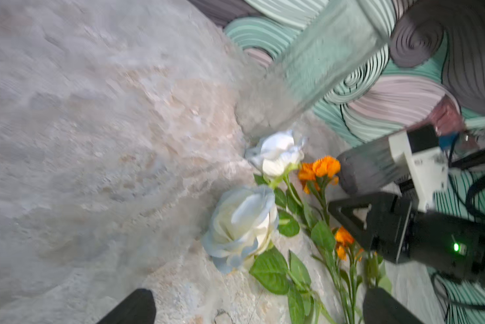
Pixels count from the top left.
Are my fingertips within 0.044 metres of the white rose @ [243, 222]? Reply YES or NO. NO.
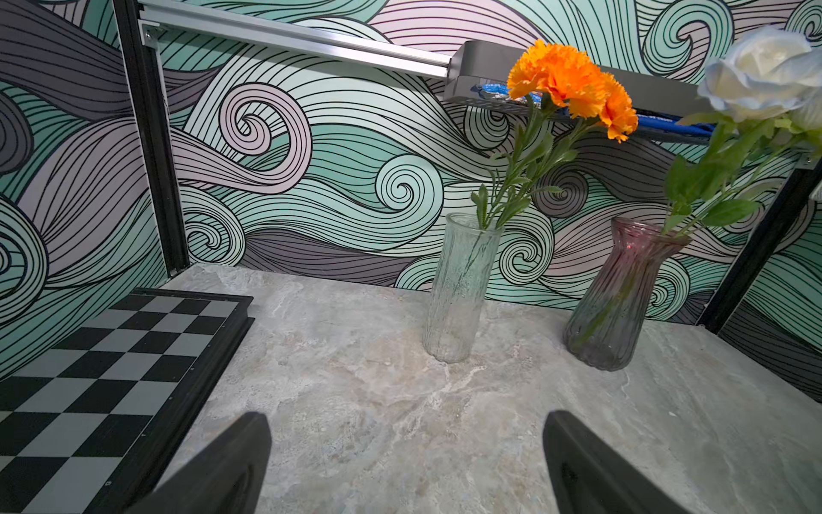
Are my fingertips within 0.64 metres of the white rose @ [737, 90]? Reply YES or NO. YES.
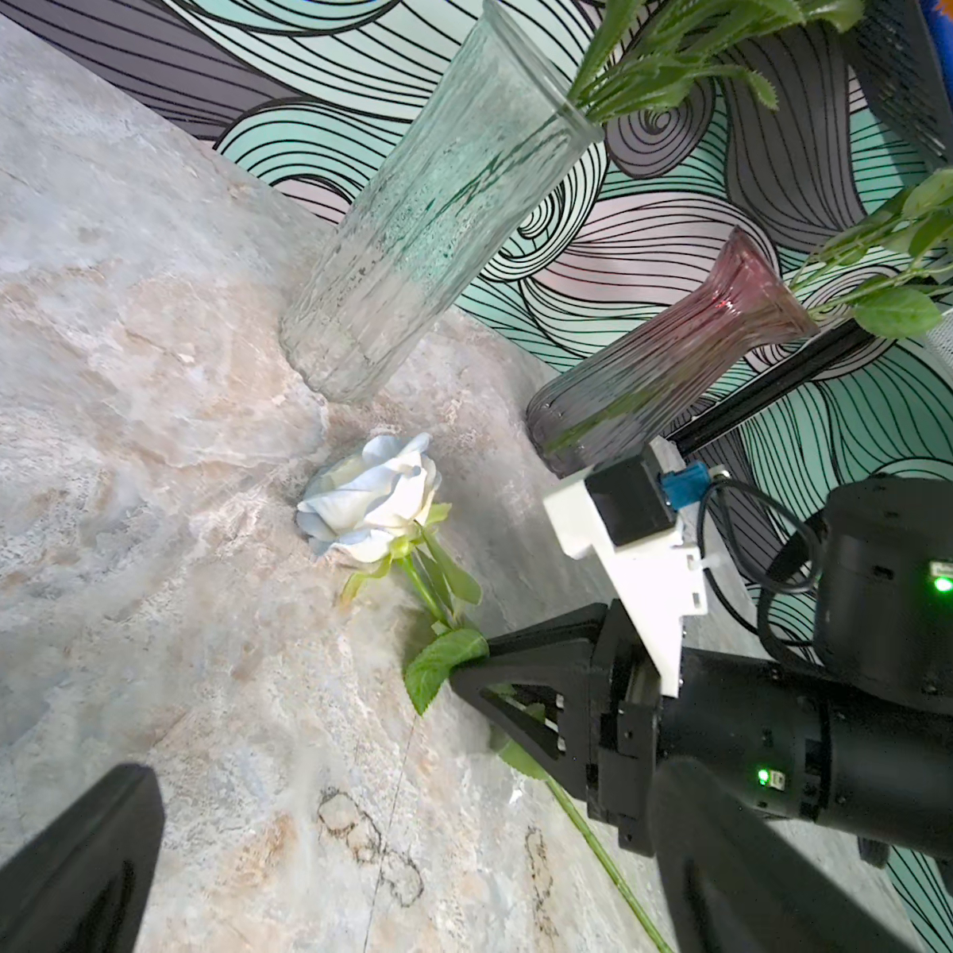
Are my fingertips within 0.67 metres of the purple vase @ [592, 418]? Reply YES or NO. YES.
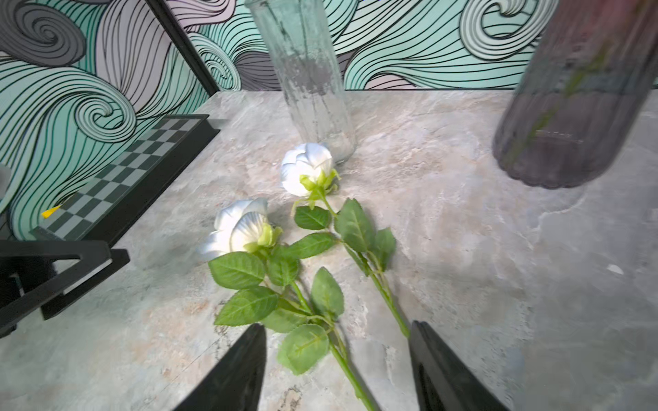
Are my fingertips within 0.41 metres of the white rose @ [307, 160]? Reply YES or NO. YES.
